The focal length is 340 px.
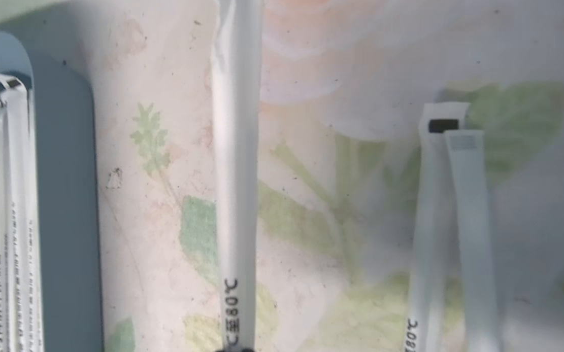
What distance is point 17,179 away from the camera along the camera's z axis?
181 millimetres

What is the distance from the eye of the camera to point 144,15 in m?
0.168

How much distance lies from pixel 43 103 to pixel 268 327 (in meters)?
0.141

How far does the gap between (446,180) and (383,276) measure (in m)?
0.042

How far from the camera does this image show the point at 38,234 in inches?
5.41

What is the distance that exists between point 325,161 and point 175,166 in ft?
0.239

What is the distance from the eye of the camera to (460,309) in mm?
139

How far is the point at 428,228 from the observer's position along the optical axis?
0.462 ft

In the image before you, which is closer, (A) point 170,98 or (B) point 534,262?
(B) point 534,262

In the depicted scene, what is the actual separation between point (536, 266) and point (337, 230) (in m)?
0.065

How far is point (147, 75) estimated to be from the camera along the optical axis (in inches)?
6.63

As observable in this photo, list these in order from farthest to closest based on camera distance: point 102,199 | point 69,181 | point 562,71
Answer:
point 102,199 > point 69,181 > point 562,71

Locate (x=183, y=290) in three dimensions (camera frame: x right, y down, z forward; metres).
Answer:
(-0.050, 0.054, 0.167)

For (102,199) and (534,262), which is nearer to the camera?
(534,262)

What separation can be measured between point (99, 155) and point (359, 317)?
0.491 feet

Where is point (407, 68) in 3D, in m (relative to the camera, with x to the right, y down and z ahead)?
(0.047, -0.039, 0.142)

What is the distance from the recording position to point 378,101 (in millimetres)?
145

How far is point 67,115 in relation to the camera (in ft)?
0.515

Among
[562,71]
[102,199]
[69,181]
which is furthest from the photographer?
[102,199]

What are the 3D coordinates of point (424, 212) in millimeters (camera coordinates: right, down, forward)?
(52, 13, 141)

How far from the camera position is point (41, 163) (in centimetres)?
14.0

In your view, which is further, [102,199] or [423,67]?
[102,199]
